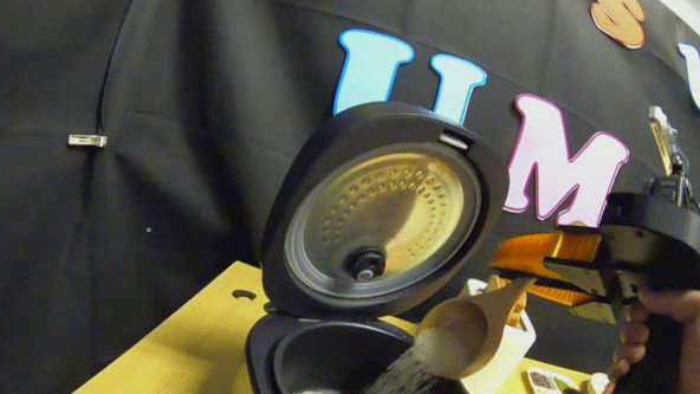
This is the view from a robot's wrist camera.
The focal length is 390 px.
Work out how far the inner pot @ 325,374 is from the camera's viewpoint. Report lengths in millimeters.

The inner pot @ 325,374 sits about 388 millimeters away.

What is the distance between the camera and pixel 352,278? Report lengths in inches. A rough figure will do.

Approximately 16 inches.

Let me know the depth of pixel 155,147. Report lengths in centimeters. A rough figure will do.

78 centimeters.

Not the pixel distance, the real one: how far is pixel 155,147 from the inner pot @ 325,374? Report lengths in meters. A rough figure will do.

0.68 meters

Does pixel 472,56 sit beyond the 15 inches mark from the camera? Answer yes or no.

yes

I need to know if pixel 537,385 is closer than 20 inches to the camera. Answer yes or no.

no

